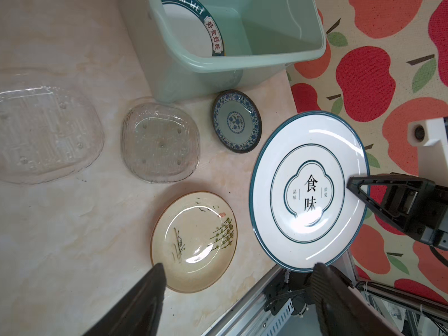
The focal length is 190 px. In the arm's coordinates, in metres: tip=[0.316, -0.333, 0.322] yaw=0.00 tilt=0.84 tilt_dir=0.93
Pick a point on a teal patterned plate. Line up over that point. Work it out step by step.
Teal patterned plate: pixel (236, 121)
Where the gripper would land: (145, 220)
Gap right in the image ≈ 0.194 m
Gap up in the image ≈ 0.220 m
Image right, in the arm's axes = (cos(yaw), sin(yaw)) = (cos(0.00), sin(0.00)) = (1.000, 0.000)
Image up, in the arm's axes = (-sin(yaw), cos(yaw)) = (0.000, 1.000)
Move = gap right * image right + gap up * image up = 0.194 * (1.000, 0.000) + 0.220 * (0.000, 1.000) = (0.194, 0.220) m
Target = tip + move = (0.316, -0.333) + (0.194, 0.220) = (0.510, -0.113) m
Distance to move = sqrt(0.194^2 + 0.220^2) = 0.293 m
Lined up to begin with (within 0.02 m)? 0.293 >= 0.02, so no
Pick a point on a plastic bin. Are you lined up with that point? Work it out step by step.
Plastic bin: pixel (237, 62)
Where the gripper would land: (145, 220)
Gap right in the image ≈ 0.074 m
Gap up in the image ≈ 0.209 m
Image right, in the arm's axes = (cos(yaw), sin(yaw)) = (cos(0.00), sin(0.00)) = (1.000, 0.000)
Image up, in the arm's axes = (-sin(yaw), cos(yaw)) = (0.000, 1.000)
Move = gap right * image right + gap up * image up = 0.074 * (1.000, 0.000) + 0.209 * (0.000, 1.000) = (0.074, 0.209) m
Target = tip + move = (0.316, -0.333) + (0.074, 0.209) = (0.390, -0.124) m
Distance to move = sqrt(0.074^2 + 0.209^2) = 0.222 m
Lined up (within 0.02 m)? 0.222 >= 0.02, so no
